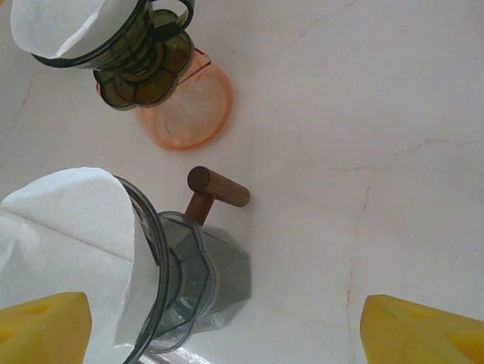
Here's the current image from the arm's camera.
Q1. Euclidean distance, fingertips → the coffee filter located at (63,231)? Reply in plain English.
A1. Around 0.118 meters to the coffee filter located at (63,231).

